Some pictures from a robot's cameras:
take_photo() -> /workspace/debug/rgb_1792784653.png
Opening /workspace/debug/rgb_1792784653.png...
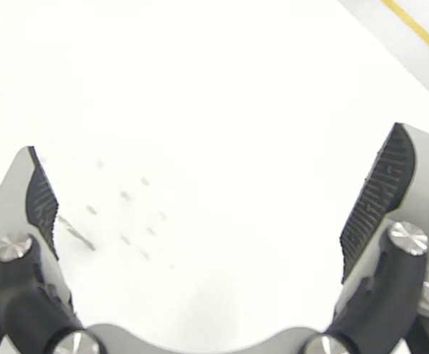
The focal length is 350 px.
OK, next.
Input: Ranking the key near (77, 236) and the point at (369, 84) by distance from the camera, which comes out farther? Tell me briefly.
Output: The point at (369, 84), by depth.
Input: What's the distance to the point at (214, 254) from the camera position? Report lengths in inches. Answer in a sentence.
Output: Its depth is about 10.0 in.
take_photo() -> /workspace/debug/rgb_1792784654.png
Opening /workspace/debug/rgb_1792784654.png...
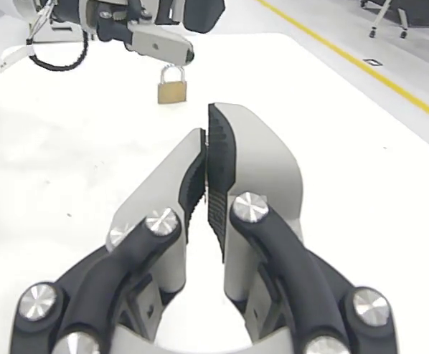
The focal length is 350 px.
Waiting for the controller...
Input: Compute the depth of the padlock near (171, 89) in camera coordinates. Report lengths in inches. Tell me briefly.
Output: Roughly 19.6 in from the viewpoint.
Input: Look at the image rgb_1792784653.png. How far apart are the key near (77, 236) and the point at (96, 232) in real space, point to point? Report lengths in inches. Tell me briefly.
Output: Roughly 0.5 in in a straight line.
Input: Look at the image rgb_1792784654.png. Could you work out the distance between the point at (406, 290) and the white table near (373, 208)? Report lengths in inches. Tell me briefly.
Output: Approximately 3.8 in.
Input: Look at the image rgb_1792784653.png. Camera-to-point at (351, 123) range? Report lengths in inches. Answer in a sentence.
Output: I'd estimate 13.1 in.
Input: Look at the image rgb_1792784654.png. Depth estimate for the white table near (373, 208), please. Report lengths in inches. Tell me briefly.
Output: Somewhere near 15.5 in.
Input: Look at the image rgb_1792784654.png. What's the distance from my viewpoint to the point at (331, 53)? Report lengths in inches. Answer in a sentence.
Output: I'd say 103.5 in.
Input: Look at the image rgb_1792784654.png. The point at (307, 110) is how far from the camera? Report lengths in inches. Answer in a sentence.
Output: It's about 20.9 in away.
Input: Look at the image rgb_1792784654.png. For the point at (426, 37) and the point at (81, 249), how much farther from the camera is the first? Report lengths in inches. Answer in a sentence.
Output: The gap is 108.8 in.
